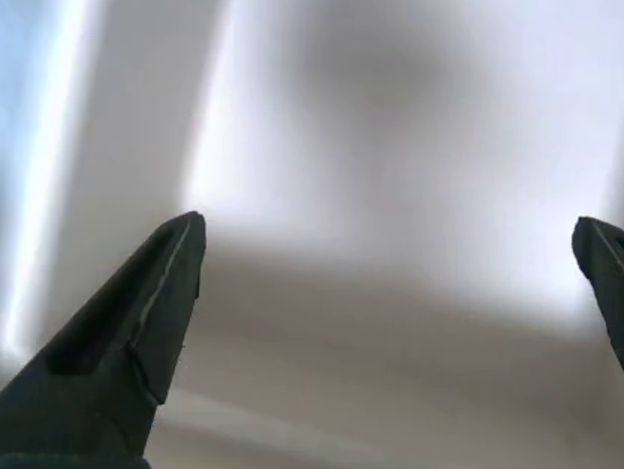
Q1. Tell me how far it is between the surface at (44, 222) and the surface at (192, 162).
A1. approx. 11.8 centimeters

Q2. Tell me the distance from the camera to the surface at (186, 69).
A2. approx. 33.1 centimeters

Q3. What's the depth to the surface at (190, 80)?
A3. approx. 33.9 centimeters

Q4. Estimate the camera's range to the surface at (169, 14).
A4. approx. 30.4 centimeters

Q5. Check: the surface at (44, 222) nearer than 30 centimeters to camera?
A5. yep

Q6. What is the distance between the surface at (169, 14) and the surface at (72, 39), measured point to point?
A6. approx. 7.5 centimeters

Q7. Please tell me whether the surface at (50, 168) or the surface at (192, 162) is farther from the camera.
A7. the surface at (192, 162)

